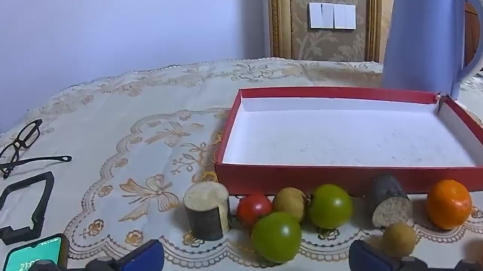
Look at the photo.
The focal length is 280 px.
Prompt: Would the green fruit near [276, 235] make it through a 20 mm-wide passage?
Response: no

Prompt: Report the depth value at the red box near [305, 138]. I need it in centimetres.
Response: 32.6 cm

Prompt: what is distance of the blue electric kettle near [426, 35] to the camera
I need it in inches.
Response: 13.5 in

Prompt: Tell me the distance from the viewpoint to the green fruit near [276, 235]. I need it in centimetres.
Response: 18.2 cm

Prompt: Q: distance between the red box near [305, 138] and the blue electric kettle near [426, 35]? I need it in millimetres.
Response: 274 mm

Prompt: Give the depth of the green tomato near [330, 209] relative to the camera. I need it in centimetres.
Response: 20.1 cm

